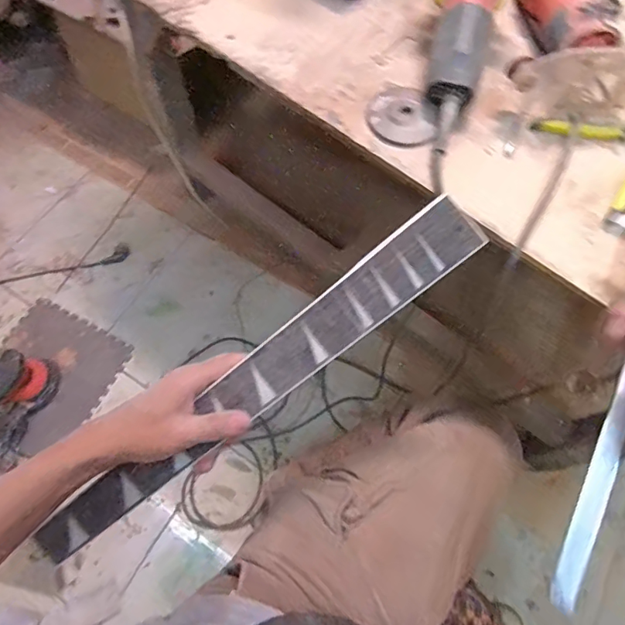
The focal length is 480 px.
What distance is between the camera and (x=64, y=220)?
1.297 metres

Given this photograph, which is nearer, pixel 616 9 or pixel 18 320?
pixel 616 9

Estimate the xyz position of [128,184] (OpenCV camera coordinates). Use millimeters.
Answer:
(-528, -372, 1330)

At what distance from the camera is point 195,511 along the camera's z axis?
3.493 feet

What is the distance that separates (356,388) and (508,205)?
0.685 metres

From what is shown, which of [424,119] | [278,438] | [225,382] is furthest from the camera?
[278,438]

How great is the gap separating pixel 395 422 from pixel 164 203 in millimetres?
908

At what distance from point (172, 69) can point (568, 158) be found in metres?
0.835

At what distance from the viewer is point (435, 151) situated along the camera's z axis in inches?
19.89

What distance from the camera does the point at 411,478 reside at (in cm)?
55.6

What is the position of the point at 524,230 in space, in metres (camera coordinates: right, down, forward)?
(0.218, -0.086, 0.479)

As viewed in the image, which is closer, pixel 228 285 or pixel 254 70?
pixel 254 70

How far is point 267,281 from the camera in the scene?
1.205m

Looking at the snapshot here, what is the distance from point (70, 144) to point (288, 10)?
3.470 ft

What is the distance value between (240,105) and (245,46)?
21.29 inches

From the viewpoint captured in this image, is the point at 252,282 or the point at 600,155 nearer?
the point at 600,155

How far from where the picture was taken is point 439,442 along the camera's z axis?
1.943 ft

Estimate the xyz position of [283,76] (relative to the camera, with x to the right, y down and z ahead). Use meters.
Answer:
(-0.037, -0.295, 0.559)

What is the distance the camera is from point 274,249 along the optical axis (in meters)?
1.211

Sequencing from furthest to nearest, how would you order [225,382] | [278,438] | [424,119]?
[278,438] → [424,119] → [225,382]

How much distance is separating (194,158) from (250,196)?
16.9 centimetres

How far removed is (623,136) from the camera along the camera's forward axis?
0.521 m

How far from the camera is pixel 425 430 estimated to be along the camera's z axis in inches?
24.94
